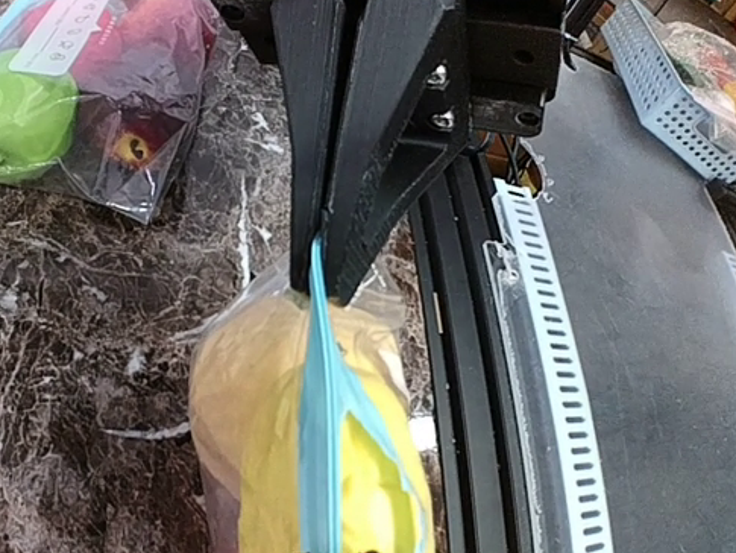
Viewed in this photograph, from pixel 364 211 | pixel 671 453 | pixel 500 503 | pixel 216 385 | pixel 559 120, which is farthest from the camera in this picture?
pixel 559 120

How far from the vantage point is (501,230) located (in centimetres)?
39.6

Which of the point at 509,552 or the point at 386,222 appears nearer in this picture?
the point at 386,222

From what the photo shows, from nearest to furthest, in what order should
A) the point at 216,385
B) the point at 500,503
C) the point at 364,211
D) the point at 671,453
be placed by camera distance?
1. the point at 364,211
2. the point at 216,385
3. the point at 500,503
4. the point at 671,453

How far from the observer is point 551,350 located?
0.35m

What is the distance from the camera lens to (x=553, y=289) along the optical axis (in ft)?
1.26

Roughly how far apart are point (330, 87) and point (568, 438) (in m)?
0.29

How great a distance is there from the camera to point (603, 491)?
0.31 m

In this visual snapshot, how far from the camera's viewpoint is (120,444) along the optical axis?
0.22m

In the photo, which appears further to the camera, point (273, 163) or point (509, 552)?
point (273, 163)

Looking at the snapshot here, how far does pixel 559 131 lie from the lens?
52.0 centimetres

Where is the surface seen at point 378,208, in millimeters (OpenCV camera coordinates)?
(3, -18, 142)

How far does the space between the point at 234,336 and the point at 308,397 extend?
0.06m

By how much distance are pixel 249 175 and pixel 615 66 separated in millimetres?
630

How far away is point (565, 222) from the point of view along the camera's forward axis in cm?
43.7

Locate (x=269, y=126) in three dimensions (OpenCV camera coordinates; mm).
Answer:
(-71, -110, 367)

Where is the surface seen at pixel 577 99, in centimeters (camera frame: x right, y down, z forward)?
(26.1, -21.8, 58.7)

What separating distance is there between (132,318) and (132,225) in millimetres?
61

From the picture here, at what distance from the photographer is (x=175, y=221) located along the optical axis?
297 millimetres

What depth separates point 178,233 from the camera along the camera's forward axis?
29.3 cm

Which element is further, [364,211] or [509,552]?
[509,552]

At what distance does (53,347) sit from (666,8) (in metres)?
4.34

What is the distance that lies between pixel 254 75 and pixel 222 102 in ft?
0.16
